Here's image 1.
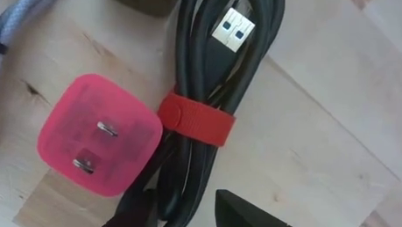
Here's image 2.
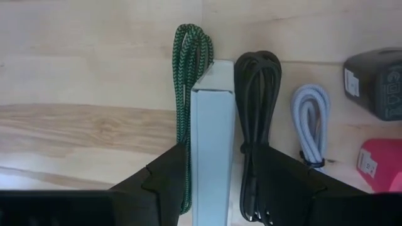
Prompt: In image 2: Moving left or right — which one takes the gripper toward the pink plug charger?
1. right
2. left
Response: 1. right

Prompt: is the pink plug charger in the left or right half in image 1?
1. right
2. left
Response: 2. left

